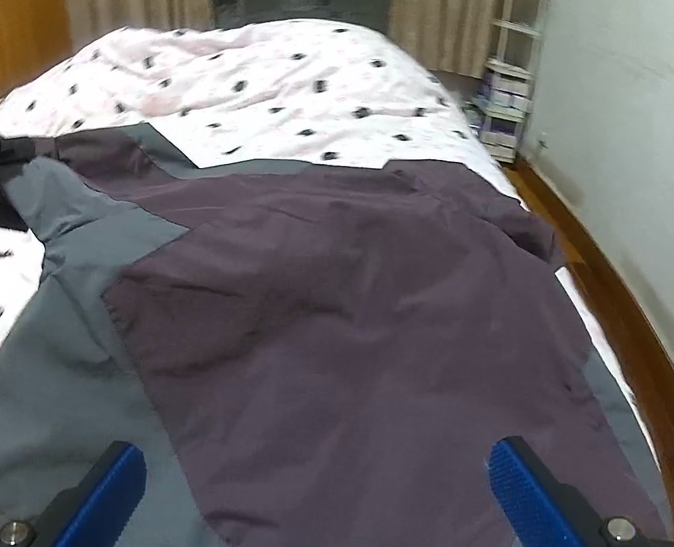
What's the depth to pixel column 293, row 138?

66.6 cm or so.

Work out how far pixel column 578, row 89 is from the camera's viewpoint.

I'd estimate 139.5 cm.

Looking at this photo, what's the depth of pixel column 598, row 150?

Approximately 130.5 cm.

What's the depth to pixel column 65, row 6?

Roughly 158.7 cm.

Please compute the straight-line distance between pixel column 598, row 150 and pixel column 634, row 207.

They're about 31.0 cm apart.

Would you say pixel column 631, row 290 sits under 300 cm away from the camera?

Yes.

